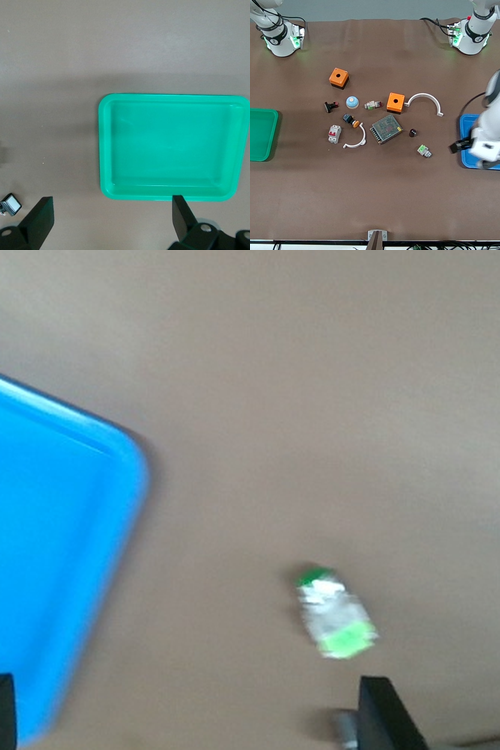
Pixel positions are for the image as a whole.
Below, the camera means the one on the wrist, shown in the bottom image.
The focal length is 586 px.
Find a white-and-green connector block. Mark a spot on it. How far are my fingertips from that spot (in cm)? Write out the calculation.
Where the fingertips would meet: at (186, 709), depth: about 16.4 cm
White-and-green connector block: at (337, 615), depth: about 42.1 cm
Forward = object depth - fingertip depth = 42.1 - 16.4 = 25.7 cm
Right of the fingertips: about 9.2 cm
Down from the fingertips: about 2.9 cm
Total distance = sqrt(forward^2 + right^2 + down^2) = sqrt(25.7^2 + 9.2^2 + 2.9^2) = 27.5 cm
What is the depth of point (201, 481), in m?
0.437
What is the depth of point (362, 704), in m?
0.144
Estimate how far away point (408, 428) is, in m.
0.428
